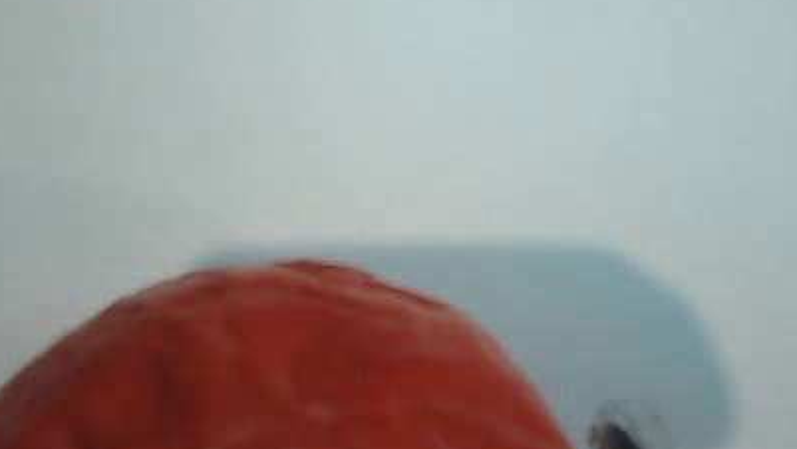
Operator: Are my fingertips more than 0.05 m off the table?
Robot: no
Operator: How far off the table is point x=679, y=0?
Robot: 0.000 m
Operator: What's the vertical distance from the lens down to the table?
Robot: 0.136 m
